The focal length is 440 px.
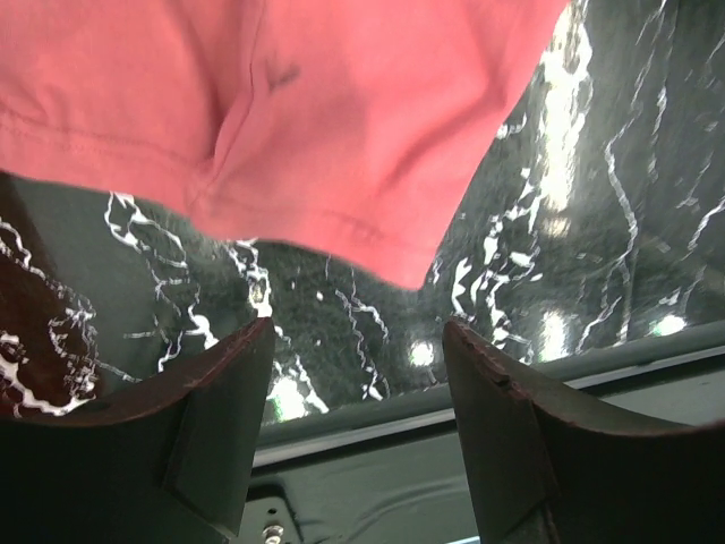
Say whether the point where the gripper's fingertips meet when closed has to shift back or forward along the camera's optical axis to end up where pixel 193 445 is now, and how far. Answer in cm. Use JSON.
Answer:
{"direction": "back", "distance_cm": 6.7}

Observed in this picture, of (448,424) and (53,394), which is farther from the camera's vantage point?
(448,424)

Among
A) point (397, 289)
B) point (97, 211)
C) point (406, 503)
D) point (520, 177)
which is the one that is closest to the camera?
point (97, 211)

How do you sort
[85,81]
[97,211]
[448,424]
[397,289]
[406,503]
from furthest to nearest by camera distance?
[406,503], [448,424], [397,289], [97,211], [85,81]

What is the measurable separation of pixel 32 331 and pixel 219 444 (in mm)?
183

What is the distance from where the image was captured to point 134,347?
0.761 feet

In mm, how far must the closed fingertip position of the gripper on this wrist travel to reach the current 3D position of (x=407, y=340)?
110

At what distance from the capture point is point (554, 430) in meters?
0.067

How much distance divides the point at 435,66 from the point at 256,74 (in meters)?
0.073

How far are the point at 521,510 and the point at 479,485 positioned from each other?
1.16 inches

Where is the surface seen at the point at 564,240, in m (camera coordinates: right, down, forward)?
(0.109, -0.019, 0.238)

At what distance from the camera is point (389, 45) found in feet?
0.576

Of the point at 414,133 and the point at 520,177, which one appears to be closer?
the point at 414,133

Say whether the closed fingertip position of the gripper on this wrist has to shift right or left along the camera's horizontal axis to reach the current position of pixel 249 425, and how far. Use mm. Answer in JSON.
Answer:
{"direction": "left", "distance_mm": 30}

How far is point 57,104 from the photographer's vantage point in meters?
0.175

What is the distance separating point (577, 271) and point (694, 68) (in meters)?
0.110

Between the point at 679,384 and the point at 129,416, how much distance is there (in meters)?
0.351

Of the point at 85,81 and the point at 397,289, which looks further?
the point at 397,289

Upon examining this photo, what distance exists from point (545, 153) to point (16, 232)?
24.9 centimetres

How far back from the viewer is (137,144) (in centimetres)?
18.5

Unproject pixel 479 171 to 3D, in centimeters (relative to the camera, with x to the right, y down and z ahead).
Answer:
(5.6, -5.1, 21.3)

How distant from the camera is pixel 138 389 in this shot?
87 mm

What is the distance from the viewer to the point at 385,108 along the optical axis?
0.187 m

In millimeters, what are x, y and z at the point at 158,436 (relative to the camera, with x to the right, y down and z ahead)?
(-32, 25, 69)

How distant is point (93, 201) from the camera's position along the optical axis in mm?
195

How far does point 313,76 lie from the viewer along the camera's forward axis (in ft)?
0.591

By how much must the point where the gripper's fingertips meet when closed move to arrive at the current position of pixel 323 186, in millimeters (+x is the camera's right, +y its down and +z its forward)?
(-17, -60, 51)
